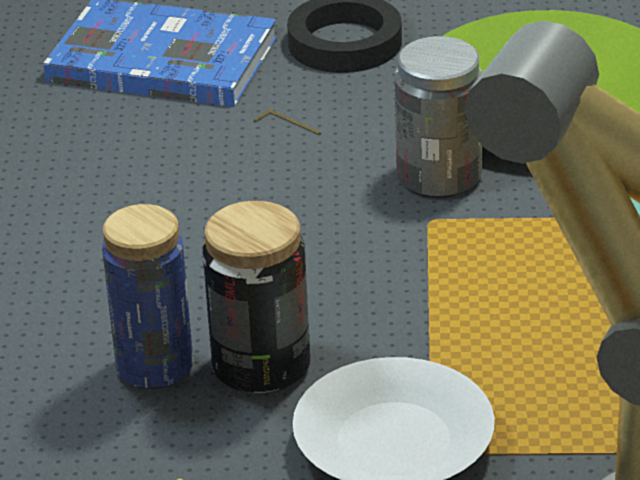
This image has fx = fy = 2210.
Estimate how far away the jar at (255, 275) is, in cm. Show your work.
Real span ≈ 15.0 cm
Endpoints: (250, 201), (263, 393)
Apparent span = √((263 − 250)² + (393 − 201)²) = 192 px
Distance from the camera = focal length × real span / apparent span = 2210 × 15.0 / 192 = 172.7 cm
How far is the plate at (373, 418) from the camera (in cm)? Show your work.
Real span ≈ 15.0 cm
Endpoints: (293, 418), (493, 418)
Apparent span = 493 − 293 = 200 px
Distance from the camera = focal length × real span / apparent span = 2210 × 15.0 / 200 = 165.8 cm
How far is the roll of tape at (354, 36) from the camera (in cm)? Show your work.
Real span ≈ 10.8 cm
Endpoints: (288, 36), (401, 36)
Apparent span = 401 − 288 = 113 px
Distance from the camera = focal length × real span / apparent span = 2210 × 10.8 / 113 = 211.2 cm
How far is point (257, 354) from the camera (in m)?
1.688
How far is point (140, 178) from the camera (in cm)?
196.8
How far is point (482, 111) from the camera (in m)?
1.382
